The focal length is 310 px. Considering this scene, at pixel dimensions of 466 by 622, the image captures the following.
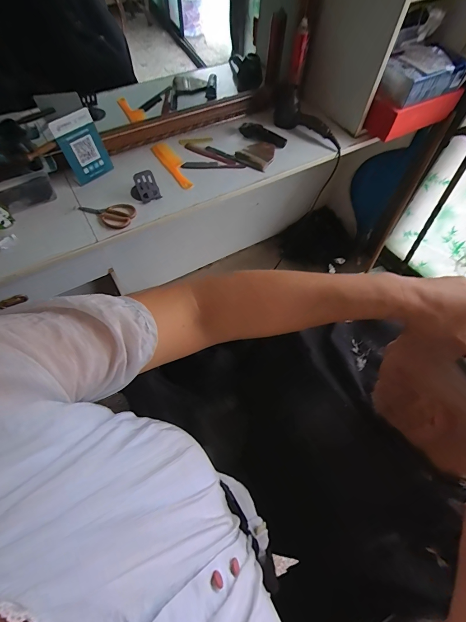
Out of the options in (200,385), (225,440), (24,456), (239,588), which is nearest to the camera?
(24,456)

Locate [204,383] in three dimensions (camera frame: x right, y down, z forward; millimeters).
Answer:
(-70, 177, 760)

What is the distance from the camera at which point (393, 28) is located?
32.91 inches

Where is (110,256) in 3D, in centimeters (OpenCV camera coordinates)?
(-35.9, -15.8, 90.6)

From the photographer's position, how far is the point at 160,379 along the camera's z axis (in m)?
0.735

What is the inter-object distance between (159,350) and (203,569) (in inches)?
6.62

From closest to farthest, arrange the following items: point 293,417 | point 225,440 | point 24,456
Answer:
point 24,456, point 293,417, point 225,440

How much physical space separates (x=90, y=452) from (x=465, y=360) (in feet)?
1.095

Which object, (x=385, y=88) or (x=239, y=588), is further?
(x=385, y=88)

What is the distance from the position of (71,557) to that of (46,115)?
1107 millimetres

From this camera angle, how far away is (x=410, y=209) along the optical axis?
148.3 cm

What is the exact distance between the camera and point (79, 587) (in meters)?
0.151

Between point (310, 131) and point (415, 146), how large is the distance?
1.747ft

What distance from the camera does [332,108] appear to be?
41.49 inches

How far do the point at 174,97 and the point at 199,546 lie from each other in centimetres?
132.3

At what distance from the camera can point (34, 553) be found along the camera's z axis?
5.81 inches

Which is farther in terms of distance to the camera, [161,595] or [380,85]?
[380,85]

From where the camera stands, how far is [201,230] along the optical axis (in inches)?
44.81

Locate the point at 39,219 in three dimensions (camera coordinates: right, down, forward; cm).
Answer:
(-53.1, -25.3, 85.2)

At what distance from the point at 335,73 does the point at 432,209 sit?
74.6 cm

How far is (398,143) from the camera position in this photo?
1.331 m

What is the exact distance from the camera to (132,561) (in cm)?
17.6

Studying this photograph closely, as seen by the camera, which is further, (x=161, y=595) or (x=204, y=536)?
(x=204, y=536)
